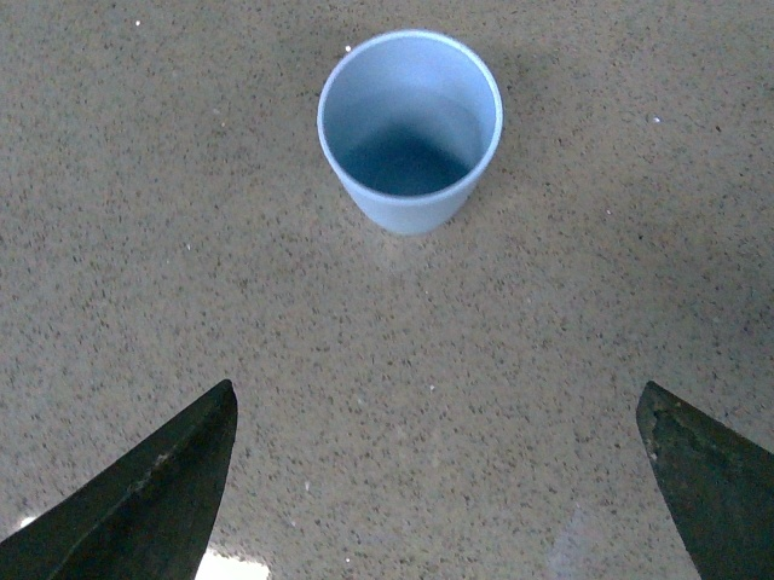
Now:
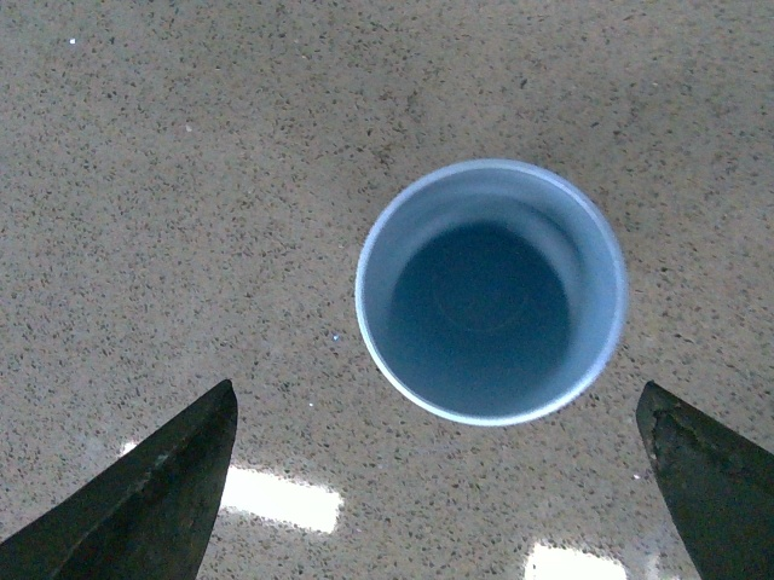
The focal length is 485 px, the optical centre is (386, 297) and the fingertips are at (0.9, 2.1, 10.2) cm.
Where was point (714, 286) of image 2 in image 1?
[584, 196]
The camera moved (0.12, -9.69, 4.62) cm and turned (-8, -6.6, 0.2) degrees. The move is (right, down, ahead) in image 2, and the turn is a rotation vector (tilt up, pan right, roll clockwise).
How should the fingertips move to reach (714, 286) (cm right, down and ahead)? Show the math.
In image 1: (584, 196)
Lens distortion: small
Without the rotation = (584, 196) rotated by (8, 6.6, -0.2) degrees = (662, 114)
Disparity in y = 114 - 286 = -172 px
Pixels from centre = 114 - 297 = -183 px
Depth = (focal length * move down - pixels from centre * move ahead) / disparity = (485 * (-9.69) - (-183) * 4.62) / (-172) = (-4699.65 - (-845.46)) / (-172) = -3854.19 / (-172) = 22.4 cm
Right of the camera ~ 15.3 cm
Down from the camera ~ -0.5 cm
Offset = (right, down, depth) - fingertips = (15.3, -0.5, 22.4) - (0.9, 2.1, 10.2) = (14.4, -2.6, 12.2) cm
Between the fingers? no
